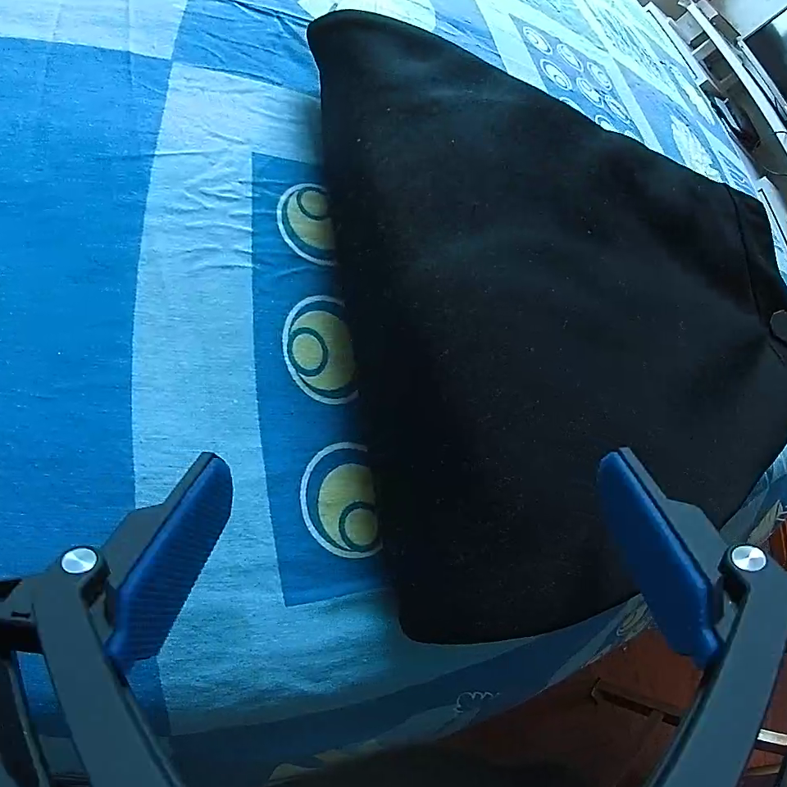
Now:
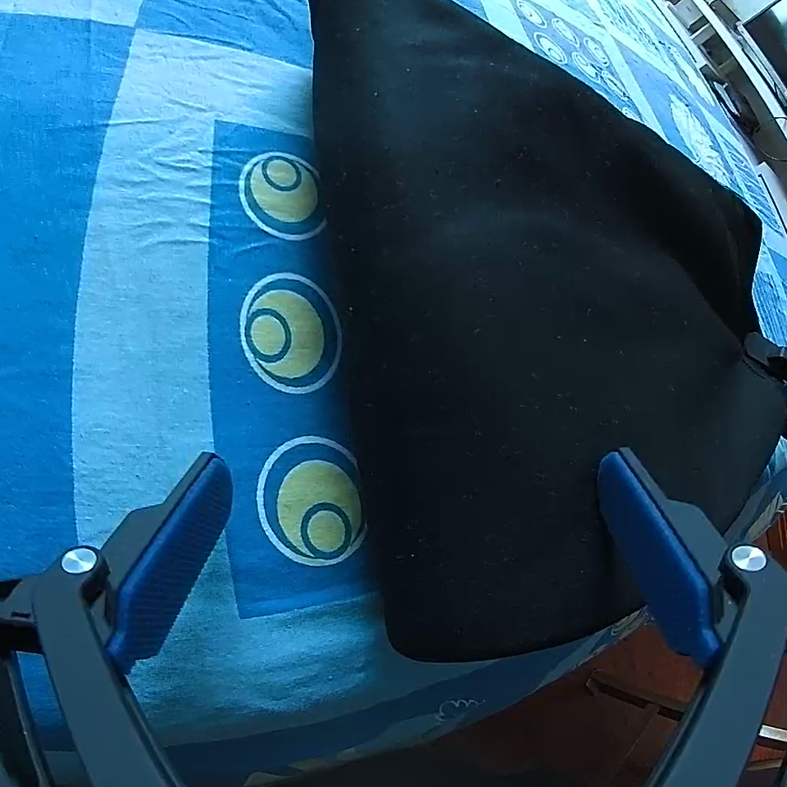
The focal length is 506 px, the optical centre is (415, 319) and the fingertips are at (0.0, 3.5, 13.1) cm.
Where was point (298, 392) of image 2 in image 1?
[336, 403]
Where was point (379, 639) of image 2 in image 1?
[397, 627]
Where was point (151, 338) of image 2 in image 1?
[203, 353]
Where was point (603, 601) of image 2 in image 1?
[610, 585]
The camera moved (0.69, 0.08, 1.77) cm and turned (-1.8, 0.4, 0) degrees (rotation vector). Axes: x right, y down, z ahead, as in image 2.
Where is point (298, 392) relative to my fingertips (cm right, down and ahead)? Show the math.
Same point in image 1: (336, 403)
Lens distortion: small
Without the rotation = (336, 403) rotated by (1.8, -0.4, 0) degrees = (333, 387)
Parallax in x = 333 - 298 = 35 px
Pixels from centre = 333 - 415 = -82 px
Depth = (focal length × move right - pixels from centre × move ahead) / parallax = (506 × 0.69 - (-82) × 1.77) / 35 = (349.14 - (-145.14)) / 35 = 494.28 / 35 = 14.1 cm
Right of the camera = (x - centre x) × depth / focal length = (298 - 415) × 14.1 / 506 = -3.3 cm
Down from the camera = (y - centre y) × depth / focal length = (392 - 319) × 14.1 / 506 = 2.0 cm
Offset = (right, down, depth) - fingertips = (-3.3, 2.0, 14.1) - (0.0, 3.5, 13.1) = (-3.3, -1.5, 1.0) cm
If I closed now, would that point be between the fingertips? maybe
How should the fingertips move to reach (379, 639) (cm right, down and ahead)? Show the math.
Same point in image 1: (397, 627)
Lens distortion: too large to triangulate
Depth by eye ≈ 12.0 cm
Right of the camera ≈ -1.0 cm
Down from the camera ≈ 8.9 cm
Offset = (right, down, depth) - fingertips = (-1.0, 8.9, 12.0) - (0.0, 3.5, 13.1) = (-1.0, 5.4, -1.1) cm
If I closed now, would that point be between the fingertips? no
